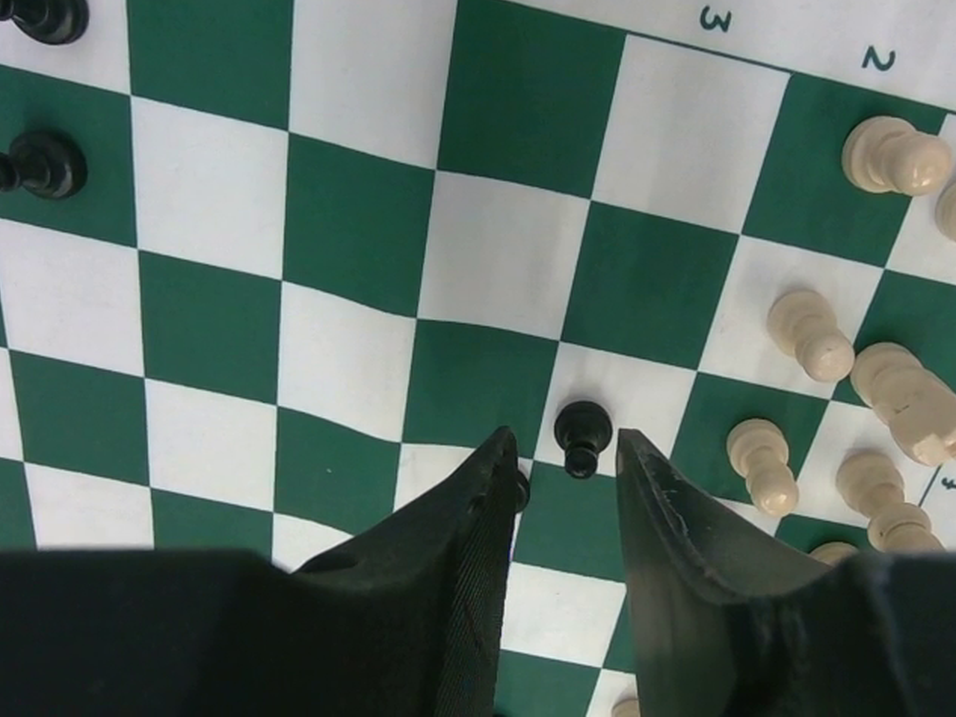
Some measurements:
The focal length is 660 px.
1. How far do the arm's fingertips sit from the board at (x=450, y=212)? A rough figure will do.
6 cm
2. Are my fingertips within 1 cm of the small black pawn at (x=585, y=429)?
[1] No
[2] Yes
1
